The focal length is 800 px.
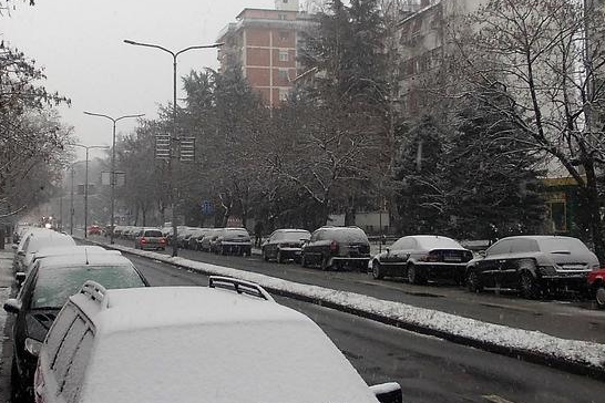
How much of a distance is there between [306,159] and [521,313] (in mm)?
24560

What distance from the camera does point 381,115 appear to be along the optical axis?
150 ft

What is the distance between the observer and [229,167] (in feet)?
162

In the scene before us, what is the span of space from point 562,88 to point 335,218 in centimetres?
3574

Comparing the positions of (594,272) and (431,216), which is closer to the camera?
(594,272)

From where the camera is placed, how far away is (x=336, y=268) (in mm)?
34069

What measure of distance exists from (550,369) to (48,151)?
12.8m

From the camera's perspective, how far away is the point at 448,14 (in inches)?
1889

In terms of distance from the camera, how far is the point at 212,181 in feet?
170

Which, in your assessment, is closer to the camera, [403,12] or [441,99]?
[441,99]

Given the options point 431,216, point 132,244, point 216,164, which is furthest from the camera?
point 132,244

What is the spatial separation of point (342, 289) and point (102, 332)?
64.4 ft

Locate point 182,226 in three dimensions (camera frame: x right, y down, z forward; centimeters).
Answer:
(-1127, 230, 7520)

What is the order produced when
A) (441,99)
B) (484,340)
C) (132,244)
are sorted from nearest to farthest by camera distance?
(484,340) < (441,99) < (132,244)

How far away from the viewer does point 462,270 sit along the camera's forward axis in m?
25.5

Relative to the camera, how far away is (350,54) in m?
51.2

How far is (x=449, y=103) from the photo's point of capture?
122 ft

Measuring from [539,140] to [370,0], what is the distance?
98.7 ft

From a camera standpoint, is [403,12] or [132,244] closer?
[403,12]

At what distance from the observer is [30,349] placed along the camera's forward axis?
7883 mm

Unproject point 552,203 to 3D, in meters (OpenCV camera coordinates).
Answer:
(14.30, 0.04, 46.99)

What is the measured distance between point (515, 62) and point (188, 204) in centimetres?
4496

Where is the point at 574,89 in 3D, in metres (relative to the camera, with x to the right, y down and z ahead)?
(9.29, -3.86, 27.74)
